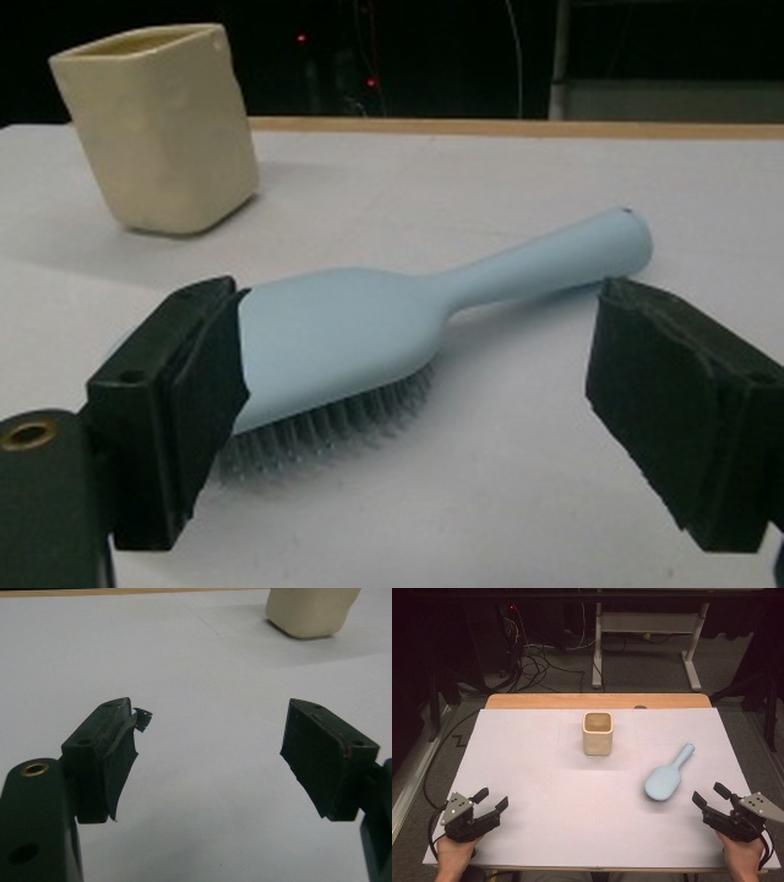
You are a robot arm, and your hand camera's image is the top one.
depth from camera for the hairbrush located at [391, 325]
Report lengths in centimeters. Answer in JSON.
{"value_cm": 19.3}
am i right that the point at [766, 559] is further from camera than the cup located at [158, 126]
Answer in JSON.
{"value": false}
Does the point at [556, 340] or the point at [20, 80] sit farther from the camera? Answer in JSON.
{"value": "point at [20, 80]"}
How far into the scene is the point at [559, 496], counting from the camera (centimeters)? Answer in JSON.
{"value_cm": 17.2}
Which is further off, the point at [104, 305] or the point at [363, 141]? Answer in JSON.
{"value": "point at [363, 141]"}
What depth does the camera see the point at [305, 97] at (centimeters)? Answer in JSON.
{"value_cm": 165.5}
